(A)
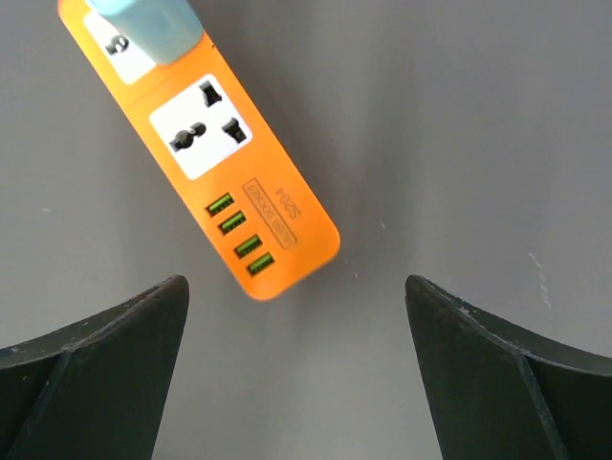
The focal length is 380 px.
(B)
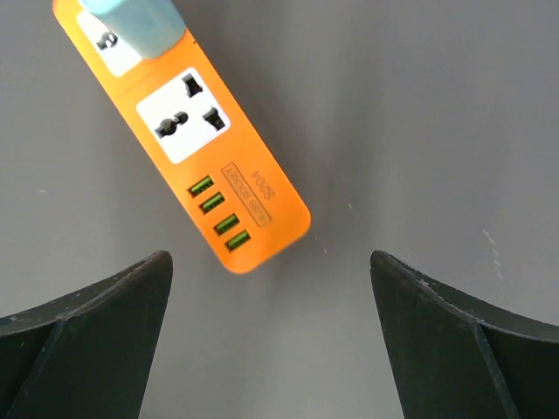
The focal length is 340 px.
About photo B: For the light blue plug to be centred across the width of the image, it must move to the right.
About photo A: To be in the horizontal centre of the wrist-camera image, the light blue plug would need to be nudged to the right.
